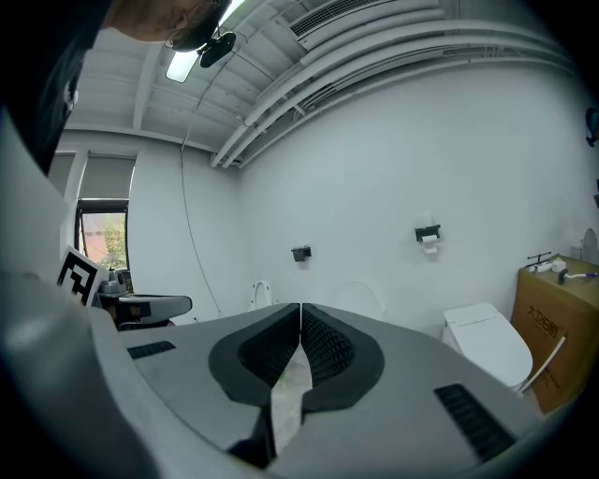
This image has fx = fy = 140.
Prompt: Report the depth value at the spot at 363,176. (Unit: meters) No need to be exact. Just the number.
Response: 1.1

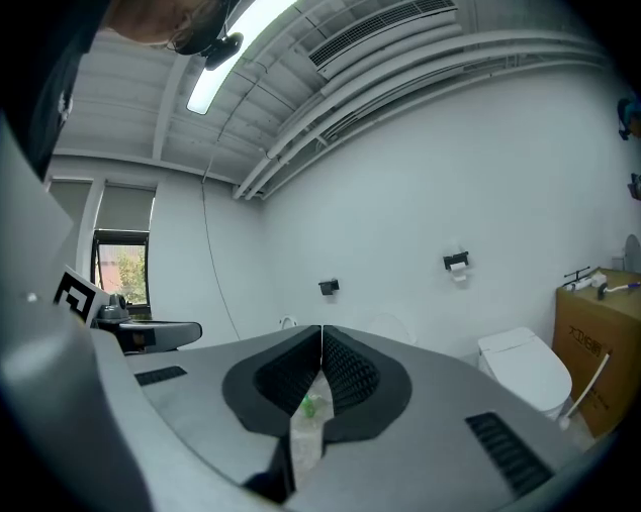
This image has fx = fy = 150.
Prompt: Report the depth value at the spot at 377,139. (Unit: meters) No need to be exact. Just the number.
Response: 1.2

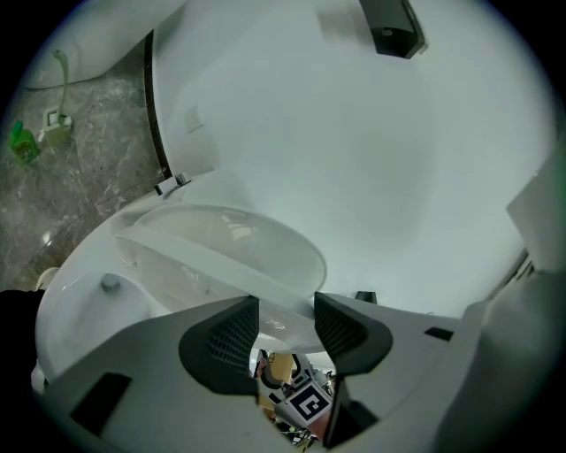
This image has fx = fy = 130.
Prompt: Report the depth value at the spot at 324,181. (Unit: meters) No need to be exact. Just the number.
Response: 0.4

